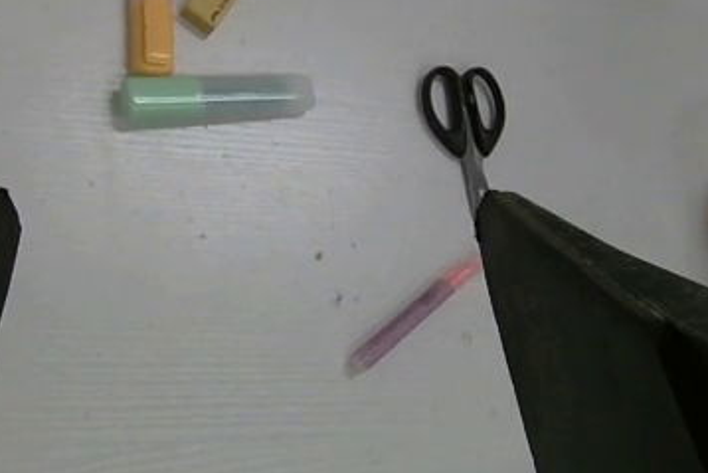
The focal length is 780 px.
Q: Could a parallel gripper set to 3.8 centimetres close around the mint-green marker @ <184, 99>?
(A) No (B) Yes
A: B
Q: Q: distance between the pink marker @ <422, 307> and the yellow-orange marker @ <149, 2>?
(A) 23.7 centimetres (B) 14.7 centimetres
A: A
